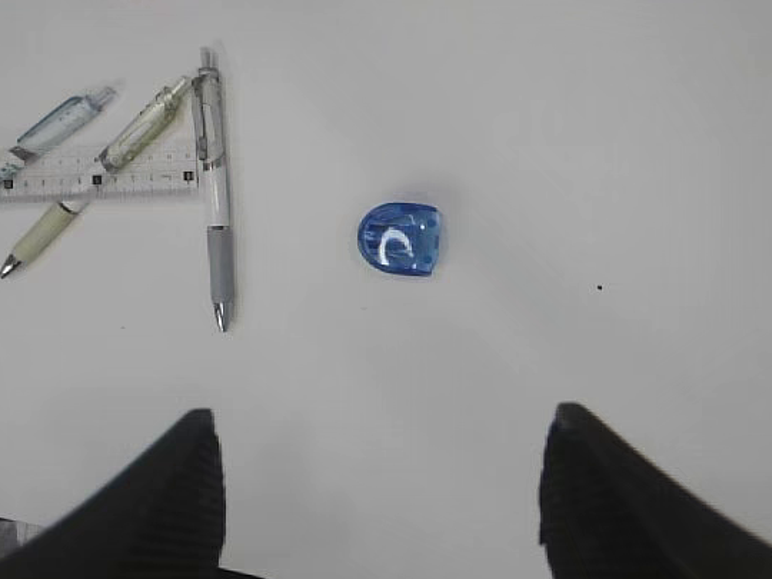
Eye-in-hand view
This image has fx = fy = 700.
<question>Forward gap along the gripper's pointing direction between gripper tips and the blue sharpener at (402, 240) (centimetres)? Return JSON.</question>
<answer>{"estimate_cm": 22}</answer>
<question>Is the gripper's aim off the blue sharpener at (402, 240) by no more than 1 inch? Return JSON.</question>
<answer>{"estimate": false}</answer>
